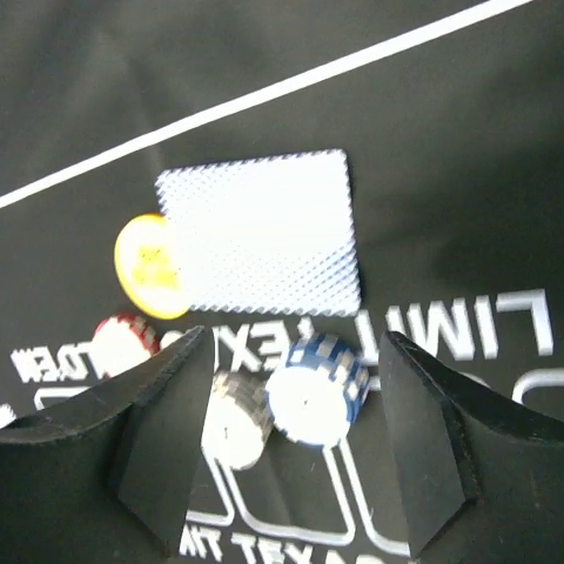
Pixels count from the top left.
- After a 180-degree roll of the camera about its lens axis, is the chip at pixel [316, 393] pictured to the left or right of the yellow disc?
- left
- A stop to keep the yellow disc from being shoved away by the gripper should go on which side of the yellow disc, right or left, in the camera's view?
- left
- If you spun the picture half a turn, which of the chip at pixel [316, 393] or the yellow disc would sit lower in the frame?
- the yellow disc
